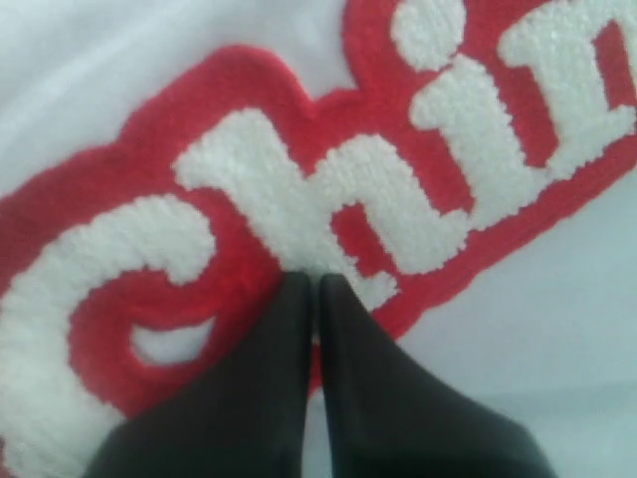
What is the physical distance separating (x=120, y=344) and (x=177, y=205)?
33mm

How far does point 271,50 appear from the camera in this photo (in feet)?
0.351

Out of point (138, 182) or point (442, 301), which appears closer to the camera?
point (138, 182)

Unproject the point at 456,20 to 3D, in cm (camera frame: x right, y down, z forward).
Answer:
(3.4, -4.7, 11.9)

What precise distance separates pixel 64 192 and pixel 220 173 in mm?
31

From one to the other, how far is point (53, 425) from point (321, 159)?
83mm

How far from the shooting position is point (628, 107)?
140 mm

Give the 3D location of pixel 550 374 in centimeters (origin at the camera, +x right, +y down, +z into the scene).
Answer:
(7.0, 4.7, 14.7)

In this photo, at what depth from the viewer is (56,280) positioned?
0.102 metres

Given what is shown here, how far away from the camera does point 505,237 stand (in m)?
0.135

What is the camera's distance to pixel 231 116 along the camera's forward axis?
0.349 feet

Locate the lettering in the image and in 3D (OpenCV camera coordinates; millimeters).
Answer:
(300, 199), at (-4, -4, 115)

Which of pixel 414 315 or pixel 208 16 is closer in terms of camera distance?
pixel 208 16

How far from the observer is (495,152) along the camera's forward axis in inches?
5.08

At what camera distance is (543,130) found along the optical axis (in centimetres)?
13.2

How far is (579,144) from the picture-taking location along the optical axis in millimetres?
137

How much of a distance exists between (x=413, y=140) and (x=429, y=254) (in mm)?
30
